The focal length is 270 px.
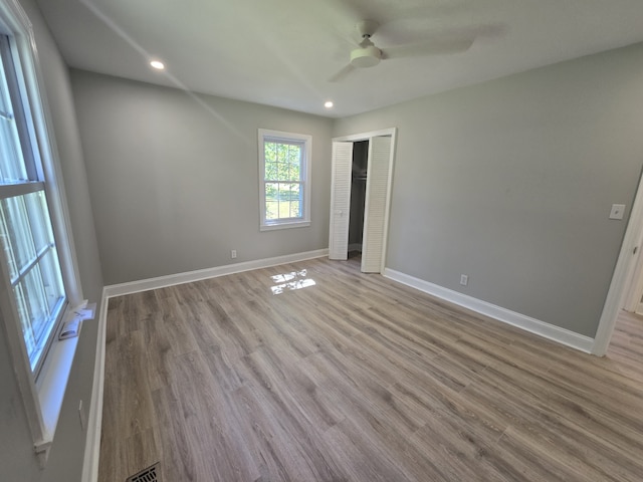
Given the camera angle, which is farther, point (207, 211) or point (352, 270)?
point (352, 270)

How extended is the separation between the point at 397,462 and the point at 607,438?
1307 mm

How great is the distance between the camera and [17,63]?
4.22 ft

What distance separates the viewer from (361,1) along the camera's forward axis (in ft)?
5.28

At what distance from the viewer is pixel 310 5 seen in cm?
167

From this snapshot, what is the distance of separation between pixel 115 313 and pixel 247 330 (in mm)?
1467

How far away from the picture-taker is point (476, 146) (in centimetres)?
292

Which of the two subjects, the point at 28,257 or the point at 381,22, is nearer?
the point at 28,257

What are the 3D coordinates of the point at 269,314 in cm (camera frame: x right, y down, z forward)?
(-56, 80, 286)

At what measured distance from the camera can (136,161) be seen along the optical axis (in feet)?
10.2

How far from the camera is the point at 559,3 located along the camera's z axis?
1579mm

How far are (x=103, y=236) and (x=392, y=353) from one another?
11.0ft

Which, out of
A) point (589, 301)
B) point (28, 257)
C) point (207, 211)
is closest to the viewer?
point (28, 257)

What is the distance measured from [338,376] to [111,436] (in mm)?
1403

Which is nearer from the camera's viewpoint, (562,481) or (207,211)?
(562,481)

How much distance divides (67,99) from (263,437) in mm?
3105

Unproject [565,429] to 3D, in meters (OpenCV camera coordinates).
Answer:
(1.49, 1.15, 1.62)

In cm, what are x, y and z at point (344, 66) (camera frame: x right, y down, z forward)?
(22, -167, 254)

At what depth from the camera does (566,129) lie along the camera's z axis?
2.34 meters

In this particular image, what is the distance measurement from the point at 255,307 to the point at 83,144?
8.23 feet

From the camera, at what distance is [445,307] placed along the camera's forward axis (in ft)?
10.3

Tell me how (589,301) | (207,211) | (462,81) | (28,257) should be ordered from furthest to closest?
1. (207,211)
2. (462,81)
3. (589,301)
4. (28,257)

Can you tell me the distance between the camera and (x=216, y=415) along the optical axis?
1650 mm
